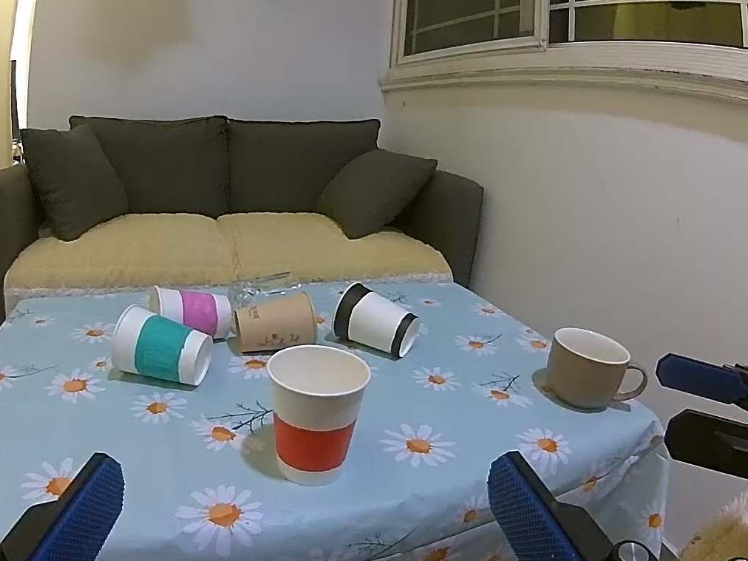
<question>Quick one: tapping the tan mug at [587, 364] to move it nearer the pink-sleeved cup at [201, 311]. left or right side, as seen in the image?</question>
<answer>Right</answer>
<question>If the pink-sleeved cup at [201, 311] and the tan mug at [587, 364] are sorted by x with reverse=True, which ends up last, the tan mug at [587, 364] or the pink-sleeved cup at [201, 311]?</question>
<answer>The pink-sleeved cup</answer>
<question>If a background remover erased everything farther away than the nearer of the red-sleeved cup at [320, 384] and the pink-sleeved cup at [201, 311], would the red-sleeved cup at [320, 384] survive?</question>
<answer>Yes</answer>
